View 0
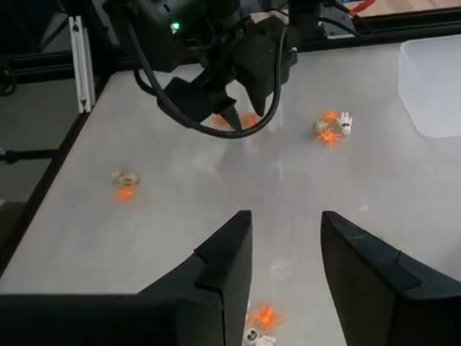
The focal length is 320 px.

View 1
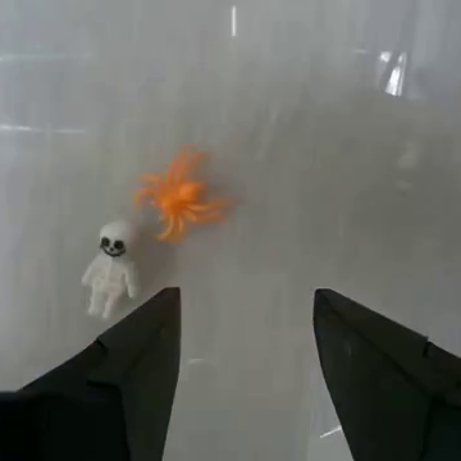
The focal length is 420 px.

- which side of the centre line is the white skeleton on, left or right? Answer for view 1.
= left
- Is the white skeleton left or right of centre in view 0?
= right
